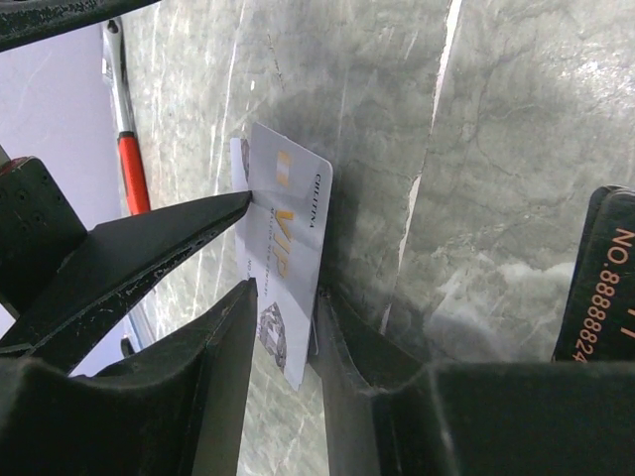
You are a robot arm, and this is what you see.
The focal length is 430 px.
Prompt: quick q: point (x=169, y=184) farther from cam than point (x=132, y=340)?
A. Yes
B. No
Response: B. No

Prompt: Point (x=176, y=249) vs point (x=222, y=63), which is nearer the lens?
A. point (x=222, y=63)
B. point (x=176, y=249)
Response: B. point (x=176, y=249)

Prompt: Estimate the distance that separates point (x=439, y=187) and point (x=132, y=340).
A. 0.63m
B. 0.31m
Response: A. 0.63m

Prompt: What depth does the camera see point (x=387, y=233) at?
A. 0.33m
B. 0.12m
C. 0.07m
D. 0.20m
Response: B. 0.12m

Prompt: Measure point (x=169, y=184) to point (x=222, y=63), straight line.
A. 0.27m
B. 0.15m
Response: B. 0.15m

